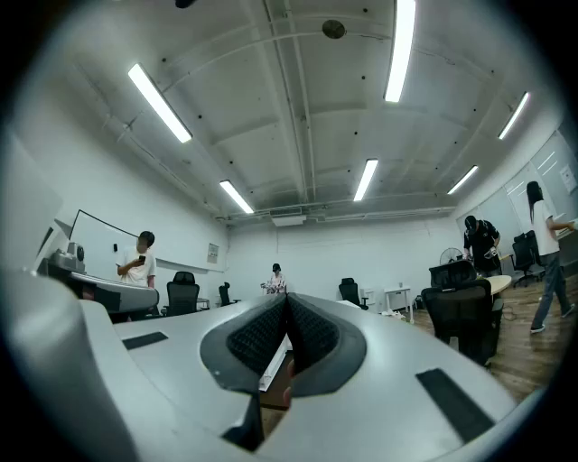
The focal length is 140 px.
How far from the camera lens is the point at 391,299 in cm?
303.8

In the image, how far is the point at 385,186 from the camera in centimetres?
369.0

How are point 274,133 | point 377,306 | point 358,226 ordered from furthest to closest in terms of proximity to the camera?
point 358,226 → point 377,306 → point 274,133

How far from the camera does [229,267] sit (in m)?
4.345

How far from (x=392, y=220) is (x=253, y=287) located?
490.3 centimetres

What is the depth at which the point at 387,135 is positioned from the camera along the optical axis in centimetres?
216.4

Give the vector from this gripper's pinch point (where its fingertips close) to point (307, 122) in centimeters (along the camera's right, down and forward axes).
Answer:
(29.7, -175.8, 175.2)

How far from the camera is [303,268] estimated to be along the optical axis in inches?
153.07

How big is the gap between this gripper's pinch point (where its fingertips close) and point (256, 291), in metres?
4.364

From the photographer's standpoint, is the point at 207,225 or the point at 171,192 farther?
the point at 207,225

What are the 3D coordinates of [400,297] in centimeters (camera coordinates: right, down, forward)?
(313.6, 194.9, 298.3)

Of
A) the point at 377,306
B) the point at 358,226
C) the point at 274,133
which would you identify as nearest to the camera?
the point at 274,133

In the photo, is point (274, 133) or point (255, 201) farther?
point (255, 201)

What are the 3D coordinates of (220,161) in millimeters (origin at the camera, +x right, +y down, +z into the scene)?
(-1334, -1297, 2346)

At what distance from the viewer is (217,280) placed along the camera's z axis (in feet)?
12.846

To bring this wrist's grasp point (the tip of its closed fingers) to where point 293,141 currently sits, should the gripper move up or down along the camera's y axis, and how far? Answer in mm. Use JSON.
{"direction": "up", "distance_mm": 1610}

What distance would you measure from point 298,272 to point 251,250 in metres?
1.719

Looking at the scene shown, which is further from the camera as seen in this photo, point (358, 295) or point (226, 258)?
point (226, 258)

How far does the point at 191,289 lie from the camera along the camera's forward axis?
1.832 m

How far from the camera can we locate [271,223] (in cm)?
463.5

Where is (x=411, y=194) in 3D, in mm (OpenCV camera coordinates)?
(3352, -936, 2962)

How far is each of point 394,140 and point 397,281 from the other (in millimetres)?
3637

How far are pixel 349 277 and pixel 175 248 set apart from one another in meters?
4.507

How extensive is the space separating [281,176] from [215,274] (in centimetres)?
352.7

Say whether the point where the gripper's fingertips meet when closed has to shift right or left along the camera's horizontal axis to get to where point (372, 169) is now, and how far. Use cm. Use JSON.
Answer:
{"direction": "right", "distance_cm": 144.0}

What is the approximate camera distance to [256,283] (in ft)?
13.099

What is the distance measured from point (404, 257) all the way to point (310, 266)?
2874 millimetres
